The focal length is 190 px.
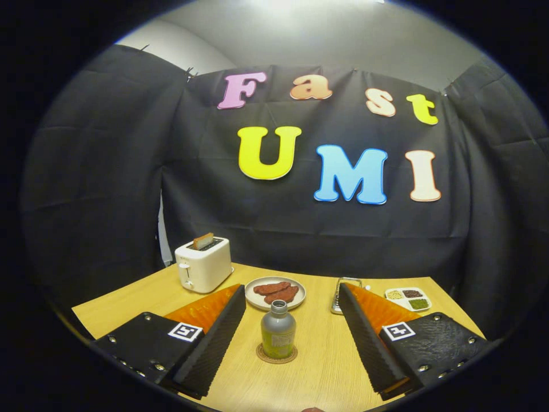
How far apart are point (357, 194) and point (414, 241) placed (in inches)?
13.33

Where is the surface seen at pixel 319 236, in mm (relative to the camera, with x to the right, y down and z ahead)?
(189, 147, 757)

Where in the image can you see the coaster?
[277,361]

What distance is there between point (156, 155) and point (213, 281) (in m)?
0.968

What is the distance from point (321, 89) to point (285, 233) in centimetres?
85.9

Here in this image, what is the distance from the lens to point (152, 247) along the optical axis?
99.2 cm

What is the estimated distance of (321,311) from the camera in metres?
0.414

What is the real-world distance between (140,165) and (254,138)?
71.3 cm

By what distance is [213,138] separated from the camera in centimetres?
95.3

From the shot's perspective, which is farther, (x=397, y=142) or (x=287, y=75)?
(x=287, y=75)

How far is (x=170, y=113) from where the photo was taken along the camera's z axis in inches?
40.30

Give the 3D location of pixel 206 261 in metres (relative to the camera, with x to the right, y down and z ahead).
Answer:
(-0.212, 0.192, 0.525)

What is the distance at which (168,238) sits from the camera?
42.68 inches

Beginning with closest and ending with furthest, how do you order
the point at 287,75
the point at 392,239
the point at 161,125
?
the point at 392,239, the point at 287,75, the point at 161,125

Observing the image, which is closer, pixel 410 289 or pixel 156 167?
pixel 410 289

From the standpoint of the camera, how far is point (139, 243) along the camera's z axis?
893 mm

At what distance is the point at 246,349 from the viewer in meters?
0.286

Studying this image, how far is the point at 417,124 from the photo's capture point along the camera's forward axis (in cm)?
60.6
